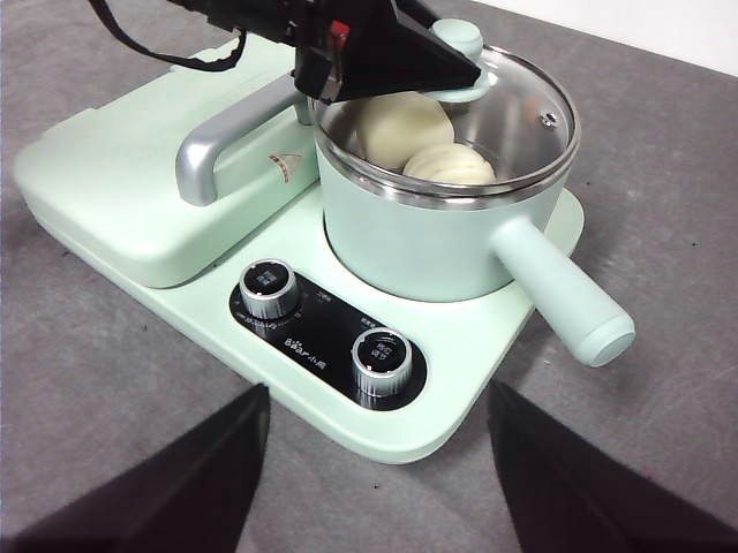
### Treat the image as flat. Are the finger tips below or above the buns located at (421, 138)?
below

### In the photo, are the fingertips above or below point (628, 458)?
above

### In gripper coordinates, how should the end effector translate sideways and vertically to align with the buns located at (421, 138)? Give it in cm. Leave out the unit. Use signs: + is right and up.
(2.8, 3.2)

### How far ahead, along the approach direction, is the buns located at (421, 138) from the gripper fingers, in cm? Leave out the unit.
24.4

